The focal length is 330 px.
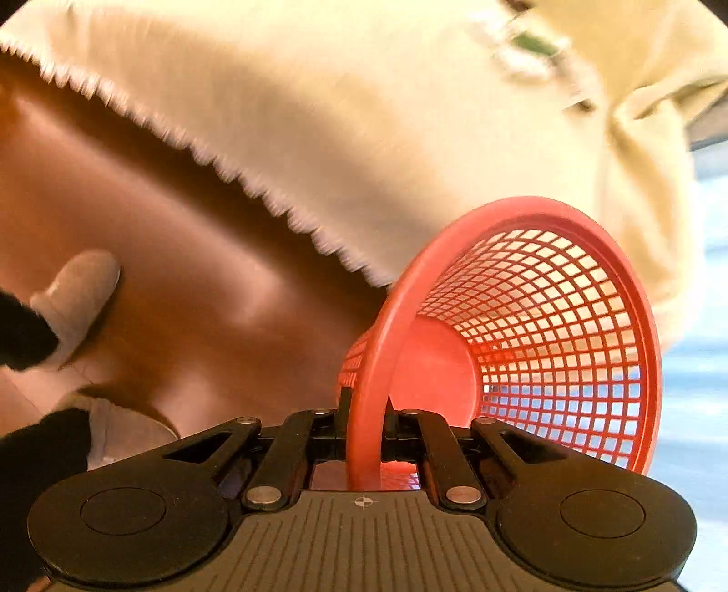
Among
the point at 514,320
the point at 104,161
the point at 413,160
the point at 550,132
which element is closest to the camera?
the point at 514,320

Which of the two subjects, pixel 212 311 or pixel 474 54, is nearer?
pixel 474 54

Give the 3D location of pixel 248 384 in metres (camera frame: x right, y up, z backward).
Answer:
(-0.273, -0.188, -0.737)

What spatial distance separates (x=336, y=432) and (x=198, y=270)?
0.749 m

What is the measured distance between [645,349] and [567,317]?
0.177 feet

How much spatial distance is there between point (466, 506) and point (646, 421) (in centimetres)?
15.9

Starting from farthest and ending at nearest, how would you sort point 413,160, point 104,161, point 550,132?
point 104,161
point 550,132
point 413,160

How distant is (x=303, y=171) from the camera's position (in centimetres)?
28.5

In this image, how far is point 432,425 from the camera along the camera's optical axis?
0.085 m

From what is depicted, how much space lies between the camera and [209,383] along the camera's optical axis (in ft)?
2.309

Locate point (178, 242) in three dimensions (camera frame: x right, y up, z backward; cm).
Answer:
(-44.9, 14.6, -70.9)

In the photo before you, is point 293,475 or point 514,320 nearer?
point 293,475

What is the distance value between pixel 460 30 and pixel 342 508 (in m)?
0.482

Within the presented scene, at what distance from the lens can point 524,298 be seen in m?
0.184

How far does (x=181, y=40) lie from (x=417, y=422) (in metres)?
0.337

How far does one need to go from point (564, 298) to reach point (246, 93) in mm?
292

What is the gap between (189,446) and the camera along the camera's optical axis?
66 millimetres

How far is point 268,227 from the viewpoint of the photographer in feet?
2.591

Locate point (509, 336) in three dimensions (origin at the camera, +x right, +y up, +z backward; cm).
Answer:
(9.3, -2.2, -20.6)

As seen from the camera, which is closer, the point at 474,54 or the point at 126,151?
the point at 474,54

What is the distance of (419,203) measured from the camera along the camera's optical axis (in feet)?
0.906

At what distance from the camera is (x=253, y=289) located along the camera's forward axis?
2.505ft

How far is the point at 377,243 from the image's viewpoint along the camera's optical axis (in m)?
0.299
